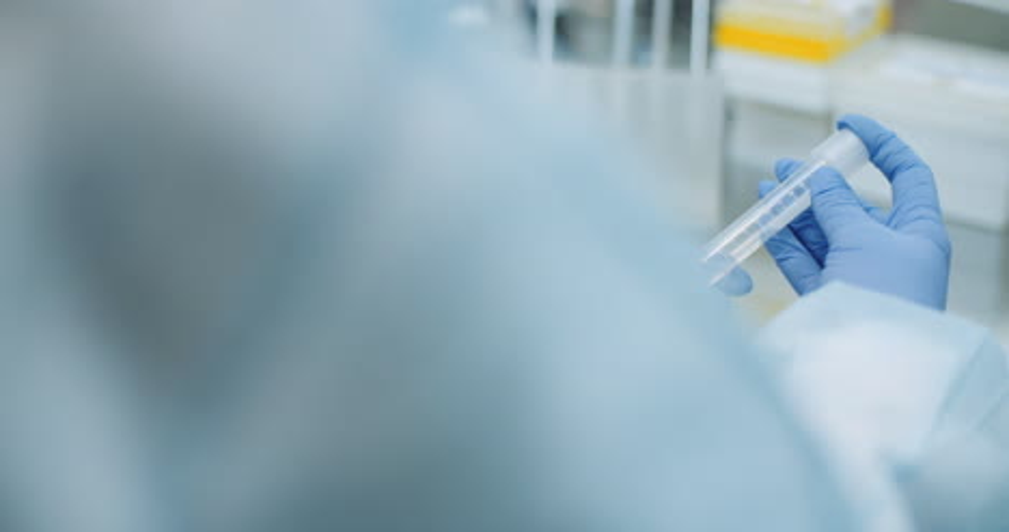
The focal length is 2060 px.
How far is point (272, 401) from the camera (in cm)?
70.3
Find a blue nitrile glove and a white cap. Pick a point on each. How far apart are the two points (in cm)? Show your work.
Blue nitrile glove: pixel (869, 229), depth ~ 113.0 cm
White cap: pixel (844, 151), depth ~ 126.0 cm
Gap across the image ~ 5.0 cm
Depth gap = 126.0 - 113.0 = 13.0 cm
Total distance = sqrt(gap across the image**2 + depth gap**2) = sqrt(5.0**2 + 13.0**2) = 13.9 cm
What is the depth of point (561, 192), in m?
0.714
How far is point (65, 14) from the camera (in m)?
0.677
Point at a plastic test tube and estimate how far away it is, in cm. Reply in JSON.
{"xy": [781, 205], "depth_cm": 121.5}
